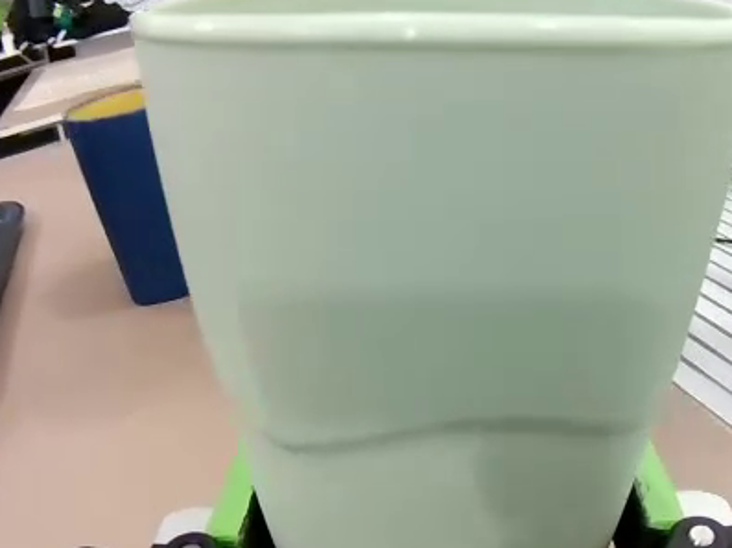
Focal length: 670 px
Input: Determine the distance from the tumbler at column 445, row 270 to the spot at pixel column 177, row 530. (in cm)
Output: My estimate is 7.5 cm.
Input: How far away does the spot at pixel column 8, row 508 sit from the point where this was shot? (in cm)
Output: The camera is 24.4 cm from the spot at pixel column 8, row 508.
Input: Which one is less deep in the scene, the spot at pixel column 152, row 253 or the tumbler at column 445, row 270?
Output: Pretty sure it's the tumbler at column 445, row 270.
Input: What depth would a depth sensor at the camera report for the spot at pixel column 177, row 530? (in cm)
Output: 10.8 cm, roughly.
